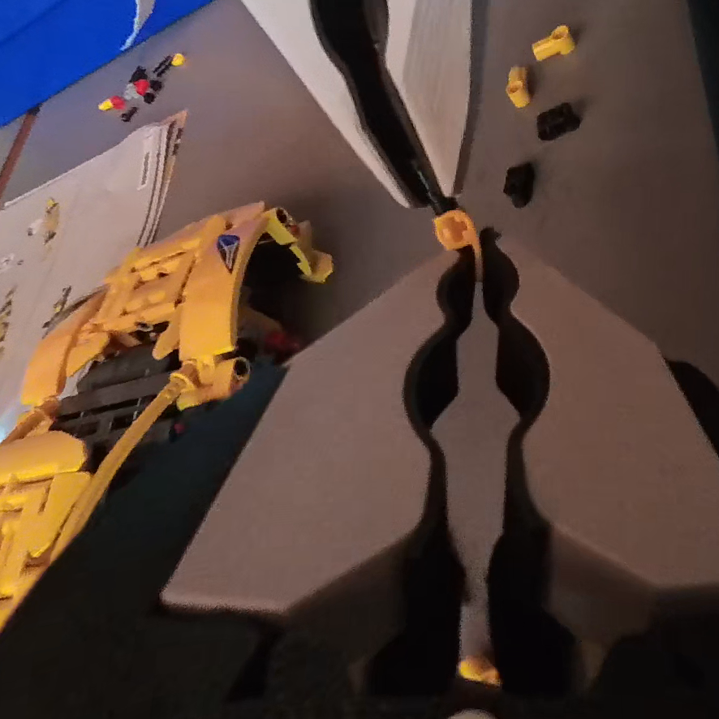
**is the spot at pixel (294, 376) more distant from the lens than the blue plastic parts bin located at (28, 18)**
no

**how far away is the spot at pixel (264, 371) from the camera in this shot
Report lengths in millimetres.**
Looking through the camera, the spot at pixel (264, 371) is about 99 millimetres away.

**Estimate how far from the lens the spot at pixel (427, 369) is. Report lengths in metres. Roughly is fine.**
The range from the camera to the spot at pixel (427, 369) is 0.10 metres.

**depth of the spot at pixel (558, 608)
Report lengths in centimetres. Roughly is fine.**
The range from the camera to the spot at pixel (558, 608) is 7 centimetres.

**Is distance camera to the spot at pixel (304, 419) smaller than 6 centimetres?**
no

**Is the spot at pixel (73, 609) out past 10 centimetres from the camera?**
no

